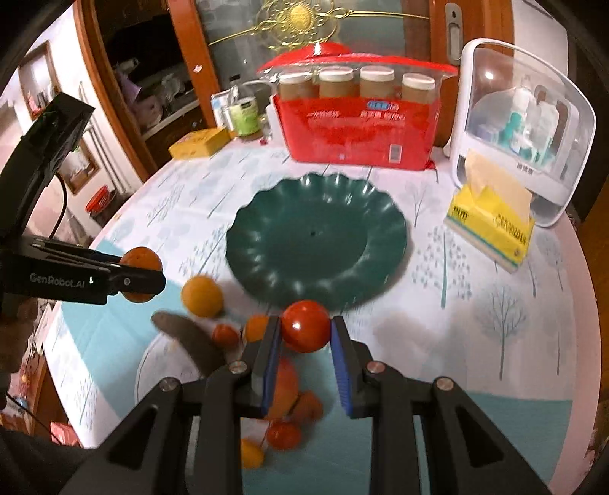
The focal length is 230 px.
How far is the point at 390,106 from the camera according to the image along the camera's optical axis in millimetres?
287

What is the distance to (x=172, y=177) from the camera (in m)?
0.53

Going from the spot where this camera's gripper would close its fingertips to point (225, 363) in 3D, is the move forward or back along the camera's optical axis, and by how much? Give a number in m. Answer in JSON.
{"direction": "forward", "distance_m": 0.093}

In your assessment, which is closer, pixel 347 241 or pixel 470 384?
pixel 470 384

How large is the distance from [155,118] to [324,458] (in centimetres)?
173.7

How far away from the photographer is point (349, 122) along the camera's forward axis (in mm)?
334

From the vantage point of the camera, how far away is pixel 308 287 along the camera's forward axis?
0.885 ft

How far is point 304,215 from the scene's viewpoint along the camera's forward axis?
34.4 cm

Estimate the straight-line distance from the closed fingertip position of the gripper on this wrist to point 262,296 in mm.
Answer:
136

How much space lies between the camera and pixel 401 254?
25.4 cm

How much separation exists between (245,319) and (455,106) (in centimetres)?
57.3

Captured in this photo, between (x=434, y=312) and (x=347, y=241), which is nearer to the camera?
(x=434, y=312)

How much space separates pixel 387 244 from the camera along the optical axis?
277 mm

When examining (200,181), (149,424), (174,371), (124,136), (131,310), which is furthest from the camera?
(124,136)

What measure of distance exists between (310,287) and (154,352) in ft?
0.76

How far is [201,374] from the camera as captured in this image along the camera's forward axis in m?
0.23

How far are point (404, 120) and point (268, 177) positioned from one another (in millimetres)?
275

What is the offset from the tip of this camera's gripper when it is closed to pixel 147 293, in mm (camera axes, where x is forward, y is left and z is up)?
(15, 119, 13)

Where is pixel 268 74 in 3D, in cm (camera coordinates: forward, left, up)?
(29.8, 6.2, 32.0)

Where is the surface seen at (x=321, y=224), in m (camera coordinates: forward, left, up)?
(0.329, -0.023, 0.053)

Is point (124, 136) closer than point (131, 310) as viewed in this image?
No

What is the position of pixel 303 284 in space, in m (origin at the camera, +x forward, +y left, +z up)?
(0.274, 0.002, -0.027)

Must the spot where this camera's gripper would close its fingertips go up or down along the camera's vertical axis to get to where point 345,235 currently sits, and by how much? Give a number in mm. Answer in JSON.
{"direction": "up", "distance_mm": 72}

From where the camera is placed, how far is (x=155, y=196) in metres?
0.49

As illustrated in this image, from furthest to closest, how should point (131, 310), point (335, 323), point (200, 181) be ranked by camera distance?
point (200, 181)
point (131, 310)
point (335, 323)

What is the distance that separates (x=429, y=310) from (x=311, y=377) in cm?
15.2

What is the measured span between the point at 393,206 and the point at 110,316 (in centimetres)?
49.8
